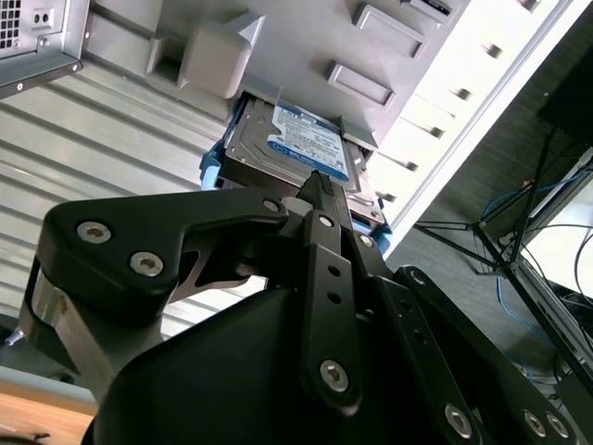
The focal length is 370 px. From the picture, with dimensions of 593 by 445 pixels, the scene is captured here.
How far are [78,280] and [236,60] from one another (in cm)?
14.1

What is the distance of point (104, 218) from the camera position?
0.256ft

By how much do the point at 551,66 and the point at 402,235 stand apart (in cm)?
103.5

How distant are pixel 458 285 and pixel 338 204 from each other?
160.2 cm

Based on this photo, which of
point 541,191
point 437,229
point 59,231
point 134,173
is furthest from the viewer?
point 437,229

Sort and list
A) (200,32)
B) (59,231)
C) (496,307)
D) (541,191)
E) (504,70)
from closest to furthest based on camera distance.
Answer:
(59,231)
(200,32)
(504,70)
(541,191)
(496,307)

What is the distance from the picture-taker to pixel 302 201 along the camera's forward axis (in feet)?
0.45

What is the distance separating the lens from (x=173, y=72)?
0.29 meters

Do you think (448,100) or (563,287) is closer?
(448,100)

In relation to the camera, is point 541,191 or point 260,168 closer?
point 260,168

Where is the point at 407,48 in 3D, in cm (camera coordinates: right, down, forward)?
(9.0, -13.8, 29.3)

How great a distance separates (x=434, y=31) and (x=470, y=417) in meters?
0.30

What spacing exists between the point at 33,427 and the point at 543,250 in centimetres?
158.9

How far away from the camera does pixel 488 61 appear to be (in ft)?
1.02

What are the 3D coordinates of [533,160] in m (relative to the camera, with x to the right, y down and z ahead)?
(0.813, -0.203, 1.241)

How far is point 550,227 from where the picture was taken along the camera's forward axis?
1.21m

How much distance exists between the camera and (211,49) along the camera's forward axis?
175 mm

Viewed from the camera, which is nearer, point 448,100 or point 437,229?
point 448,100

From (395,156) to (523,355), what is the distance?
1901mm

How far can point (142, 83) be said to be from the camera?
325 mm

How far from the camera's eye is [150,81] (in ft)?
1.06

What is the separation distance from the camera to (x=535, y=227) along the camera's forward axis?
3.979ft

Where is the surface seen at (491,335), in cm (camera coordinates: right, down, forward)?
(92.5, 54.2, 171.6)
